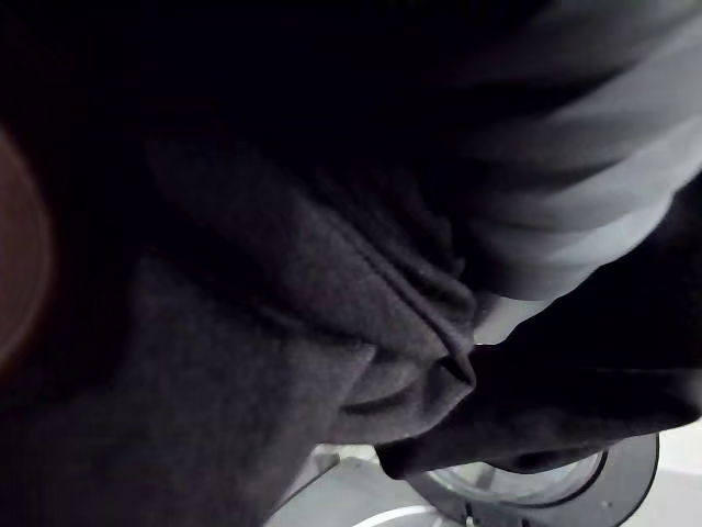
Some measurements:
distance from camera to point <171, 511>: 52 mm
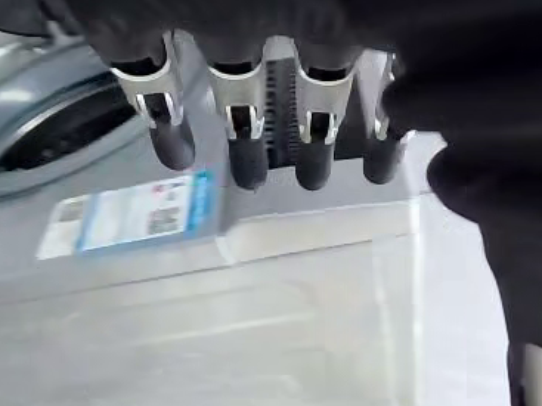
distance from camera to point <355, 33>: 73 mm
